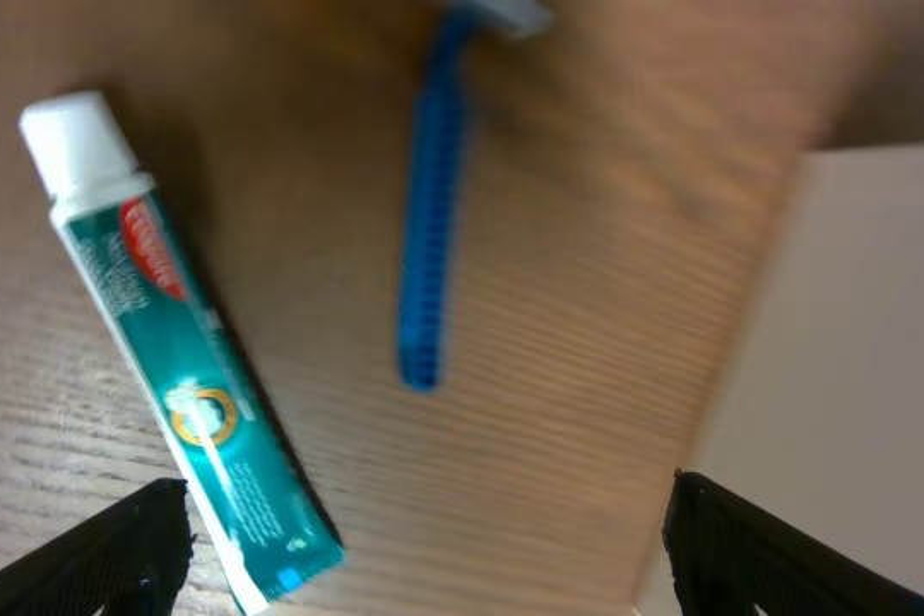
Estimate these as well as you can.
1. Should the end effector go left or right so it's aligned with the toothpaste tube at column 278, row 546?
Left.
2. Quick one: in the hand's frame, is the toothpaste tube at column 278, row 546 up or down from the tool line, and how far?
Down: 60 mm.
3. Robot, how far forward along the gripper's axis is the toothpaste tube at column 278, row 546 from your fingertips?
Approximately 42 mm.
